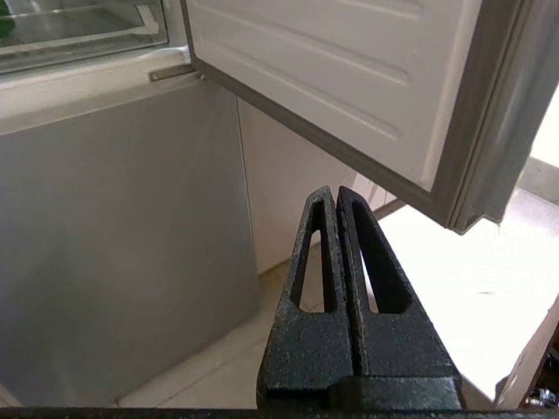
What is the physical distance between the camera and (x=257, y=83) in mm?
485

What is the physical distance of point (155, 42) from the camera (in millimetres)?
658

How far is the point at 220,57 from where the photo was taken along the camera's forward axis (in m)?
0.541

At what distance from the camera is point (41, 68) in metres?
0.578

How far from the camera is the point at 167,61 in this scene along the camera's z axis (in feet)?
2.096

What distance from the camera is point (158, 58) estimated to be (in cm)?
62.9

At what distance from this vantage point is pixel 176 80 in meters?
0.655
